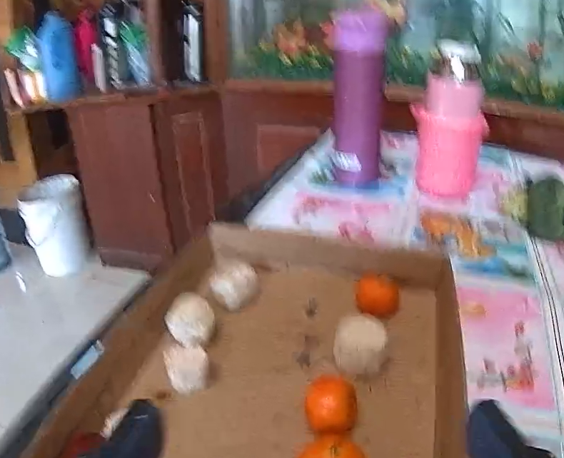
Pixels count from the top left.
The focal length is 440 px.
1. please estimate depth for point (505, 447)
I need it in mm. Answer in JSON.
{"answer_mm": 77}
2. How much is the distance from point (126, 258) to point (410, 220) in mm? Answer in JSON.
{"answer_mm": 1547}
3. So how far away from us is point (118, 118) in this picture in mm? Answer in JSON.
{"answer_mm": 1472}
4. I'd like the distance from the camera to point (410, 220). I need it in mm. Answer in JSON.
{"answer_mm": 464}
